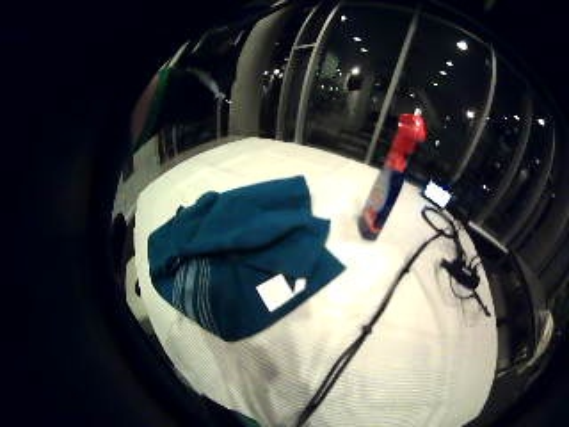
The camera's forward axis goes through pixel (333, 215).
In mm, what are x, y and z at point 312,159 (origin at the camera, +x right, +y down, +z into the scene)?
(-95, -246, 608)

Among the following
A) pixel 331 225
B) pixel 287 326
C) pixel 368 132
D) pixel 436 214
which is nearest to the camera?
pixel 287 326

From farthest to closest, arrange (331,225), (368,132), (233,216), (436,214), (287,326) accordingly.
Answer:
(368,132) > (436,214) > (331,225) > (233,216) > (287,326)

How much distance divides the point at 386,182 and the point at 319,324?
0.753 ft

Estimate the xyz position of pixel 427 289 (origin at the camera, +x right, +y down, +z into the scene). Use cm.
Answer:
(17.9, 14.1, 21.7)

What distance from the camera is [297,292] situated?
6.89 inches

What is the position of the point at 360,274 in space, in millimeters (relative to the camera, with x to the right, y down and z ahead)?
(43, 97, 223)

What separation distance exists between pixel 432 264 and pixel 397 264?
0.344ft

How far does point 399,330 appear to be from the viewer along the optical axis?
0.154m

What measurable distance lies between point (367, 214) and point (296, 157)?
1.539 feet

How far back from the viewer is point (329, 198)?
381 mm

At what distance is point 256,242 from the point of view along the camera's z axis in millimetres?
192

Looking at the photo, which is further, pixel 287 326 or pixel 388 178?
pixel 388 178

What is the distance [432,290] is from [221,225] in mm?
400

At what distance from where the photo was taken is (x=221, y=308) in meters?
0.119

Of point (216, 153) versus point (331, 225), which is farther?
point (216, 153)

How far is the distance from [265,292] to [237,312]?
4.8 centimetres

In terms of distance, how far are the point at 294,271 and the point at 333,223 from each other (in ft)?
0.464

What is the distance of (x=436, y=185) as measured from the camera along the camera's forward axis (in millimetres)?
484

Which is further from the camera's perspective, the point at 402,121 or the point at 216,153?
the point at 216,153

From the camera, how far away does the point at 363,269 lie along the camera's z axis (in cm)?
23.3

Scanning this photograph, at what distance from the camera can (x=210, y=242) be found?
0.531ft

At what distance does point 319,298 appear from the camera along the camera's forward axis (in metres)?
0.180
